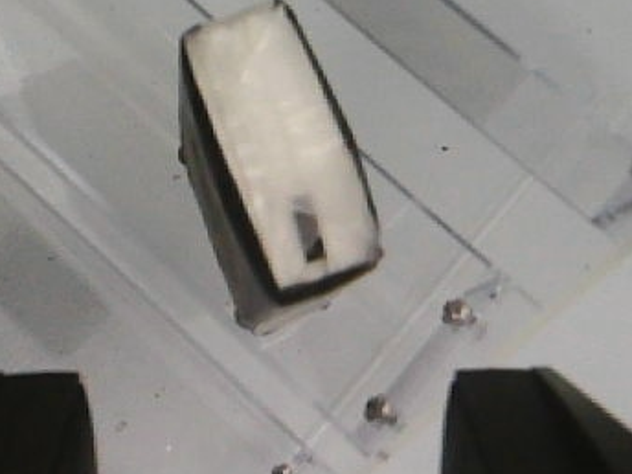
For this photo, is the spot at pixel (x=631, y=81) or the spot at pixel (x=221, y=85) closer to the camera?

spot at pixel (x=221, y=85)

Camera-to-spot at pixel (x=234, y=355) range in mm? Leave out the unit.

307

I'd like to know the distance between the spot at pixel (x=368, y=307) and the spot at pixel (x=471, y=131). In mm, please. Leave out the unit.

79

